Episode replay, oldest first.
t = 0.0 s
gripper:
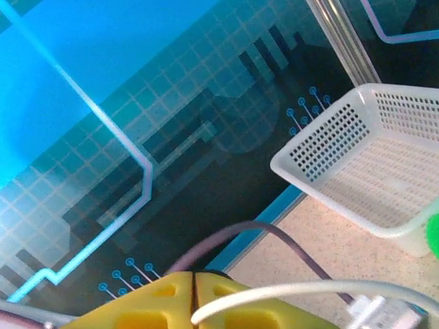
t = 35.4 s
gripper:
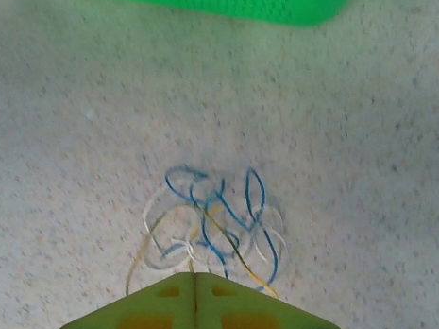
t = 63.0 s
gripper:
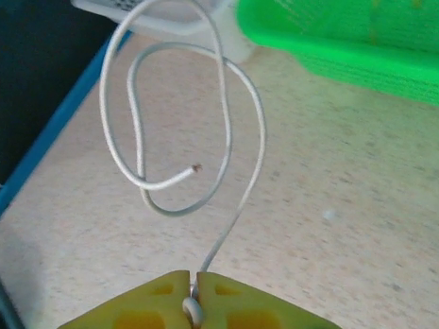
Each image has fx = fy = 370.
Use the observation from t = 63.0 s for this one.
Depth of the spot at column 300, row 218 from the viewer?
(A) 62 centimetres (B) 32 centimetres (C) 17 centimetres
(B)
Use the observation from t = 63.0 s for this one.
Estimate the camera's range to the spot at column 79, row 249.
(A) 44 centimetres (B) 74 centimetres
(A)
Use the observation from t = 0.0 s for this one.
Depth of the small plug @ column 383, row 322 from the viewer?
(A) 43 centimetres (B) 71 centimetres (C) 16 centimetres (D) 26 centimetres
(D)
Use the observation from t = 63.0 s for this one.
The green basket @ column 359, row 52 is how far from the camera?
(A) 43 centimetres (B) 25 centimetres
(B)
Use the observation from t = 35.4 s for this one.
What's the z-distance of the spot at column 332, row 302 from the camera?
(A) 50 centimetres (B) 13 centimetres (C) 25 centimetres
(C)
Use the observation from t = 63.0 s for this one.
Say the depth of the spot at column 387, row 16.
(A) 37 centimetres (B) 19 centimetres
(A)
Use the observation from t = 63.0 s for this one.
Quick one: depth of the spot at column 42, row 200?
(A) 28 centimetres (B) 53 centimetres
(B)
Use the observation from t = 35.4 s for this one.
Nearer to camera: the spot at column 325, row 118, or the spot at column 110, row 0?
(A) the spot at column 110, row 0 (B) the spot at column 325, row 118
(B)
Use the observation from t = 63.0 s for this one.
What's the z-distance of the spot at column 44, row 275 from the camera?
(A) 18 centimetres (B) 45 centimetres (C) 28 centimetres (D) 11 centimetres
(B)
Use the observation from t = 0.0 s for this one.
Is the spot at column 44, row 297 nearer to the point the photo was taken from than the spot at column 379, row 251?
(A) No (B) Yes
(A)
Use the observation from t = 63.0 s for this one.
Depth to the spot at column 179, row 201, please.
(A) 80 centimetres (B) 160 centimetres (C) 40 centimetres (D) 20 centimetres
(C)
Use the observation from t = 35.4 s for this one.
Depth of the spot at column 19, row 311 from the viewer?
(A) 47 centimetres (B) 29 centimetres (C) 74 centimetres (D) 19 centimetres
(B)
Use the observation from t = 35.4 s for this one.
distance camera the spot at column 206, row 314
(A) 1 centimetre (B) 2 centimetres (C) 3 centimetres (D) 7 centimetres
(D)
